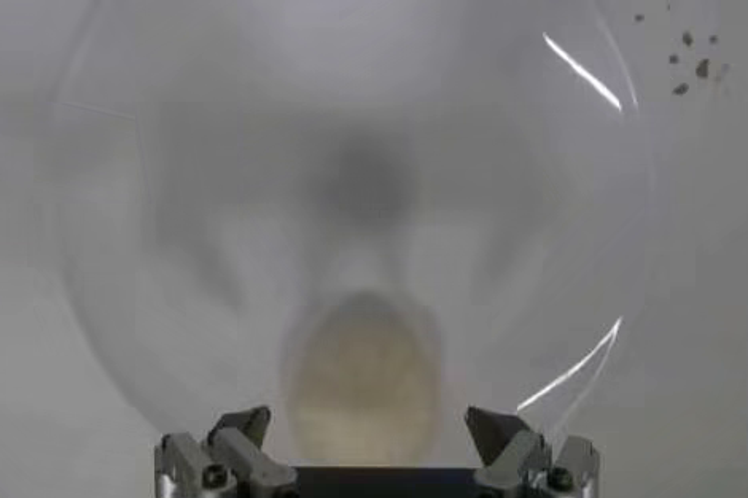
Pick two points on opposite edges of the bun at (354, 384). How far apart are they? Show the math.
Physical size ≈ 8.6 cm
Opposite edges: (293, 377), (438, 395)
Size in pixels = √((438 − 293)² + (395 − 377)²) = 146 px
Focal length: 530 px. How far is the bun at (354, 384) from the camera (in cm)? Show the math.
Depth = focal length × physical size ÷ size in pixels = 530 × 8.6 ÷ 146 = 31.2 cm
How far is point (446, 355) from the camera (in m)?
0.31
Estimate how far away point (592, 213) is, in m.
0.32
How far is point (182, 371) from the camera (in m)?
0.29
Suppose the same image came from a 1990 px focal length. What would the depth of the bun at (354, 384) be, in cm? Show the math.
Depth = focal length × physical size ÷ size in pixels = 1990 × 8.6 ÷ 146 = 117.2 cm
